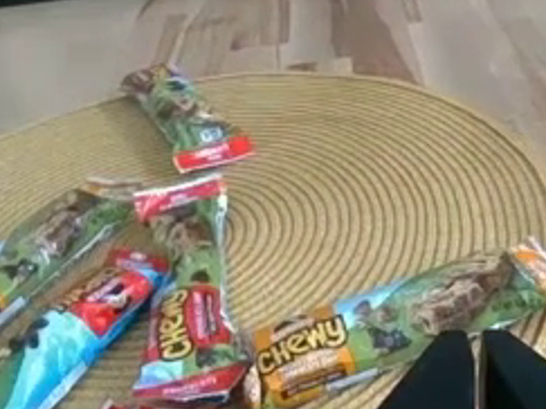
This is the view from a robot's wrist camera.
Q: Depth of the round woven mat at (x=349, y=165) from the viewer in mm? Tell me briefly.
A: The round woven mat at (x=349, y=165) sits about 380 mm away.
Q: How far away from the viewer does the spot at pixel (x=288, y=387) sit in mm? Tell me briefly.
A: It's 248 mm away.
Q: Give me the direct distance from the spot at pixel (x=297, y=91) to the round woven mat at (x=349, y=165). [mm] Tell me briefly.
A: Estimated: 103 mm.
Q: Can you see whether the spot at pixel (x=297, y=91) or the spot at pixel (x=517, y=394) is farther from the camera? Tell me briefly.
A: the spot at pixel (x=297, y=91)
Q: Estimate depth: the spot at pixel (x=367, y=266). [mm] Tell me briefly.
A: 307 mm, roughly.
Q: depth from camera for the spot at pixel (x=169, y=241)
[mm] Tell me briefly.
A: About 327 mm.
